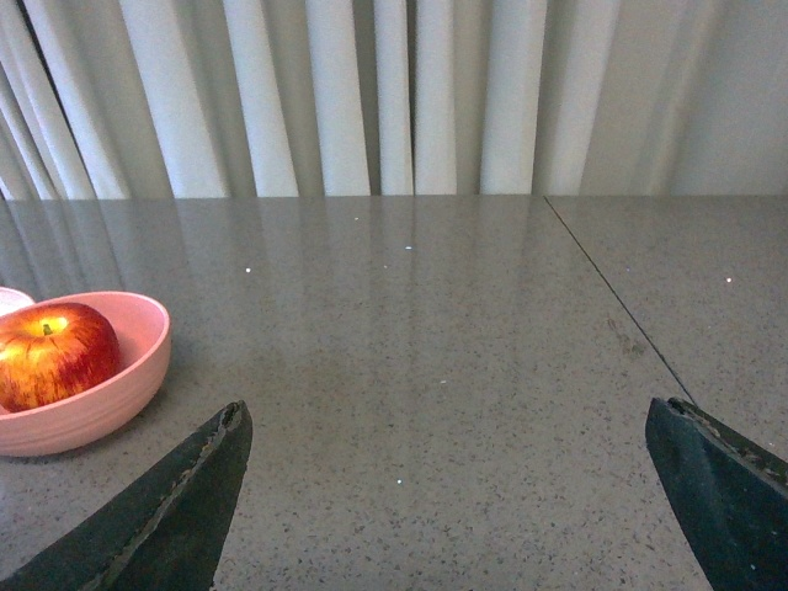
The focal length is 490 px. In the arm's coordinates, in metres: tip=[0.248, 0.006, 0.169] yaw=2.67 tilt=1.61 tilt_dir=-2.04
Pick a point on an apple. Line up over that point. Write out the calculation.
Apple: at (53, 355)
Spot straight below the gripper: below the image
Error right in the image ≈ -0.210 m
Error up in the image ≈ 0.156 m
Image right, in the arm's axes = (cos(yaw), sin(yaw)) = (cos(2.67), sin(2.67)) = (-0.891, 0.454)
Image up, in the arm's axes = (-sin(yaw), cos(yaw)) = (-0.454, -0.891)
Move = error right · image right + error up · image up = -0.210 · (-0.891, 0.454) + 0.156 · (-0.454, -0.891) = (0.116, -0.234) m
Goal = tip + move = (0.248, 0.006) + (0.116, -0.234) = (0.364, -0.228) m
Distance to move = √(0.116² + (-0.234)²) = 0.261 m
Lined up to begin with (within 0.02 m)? 0.261 ≥ 0.02, so no
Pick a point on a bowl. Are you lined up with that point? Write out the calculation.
Bowl: at (117, 399)
Spot straight below the gripper: below the image
Error right in the image ≈ -0.170 m
Error up in the image ≈ 0.139 m
Image right, in the arm's axes = (cos(yaw), sin(yaw)) = (cos(2.67), sin(2.67)) = (-0.891, 0.454)
Image up, in the arm's axes = (-sin(yaw), cos(yaw)) = (-0.454, -0.891)
Move = error right · image right + error up · image up = -0.170 · (-0.891, 0.454) + 0.139 · (-0.454, -0.891) = (0.088, -0.201) m
Goal = tip + move = (0.248, 0.006) + (0.088, -0.201) = (0.336, -0.195) m
Distance to move = √(0.088² + (-0.201)²) = 0.219 m
Lined up (within 0.02 m)? 0.219 ≥ 0.02, so no
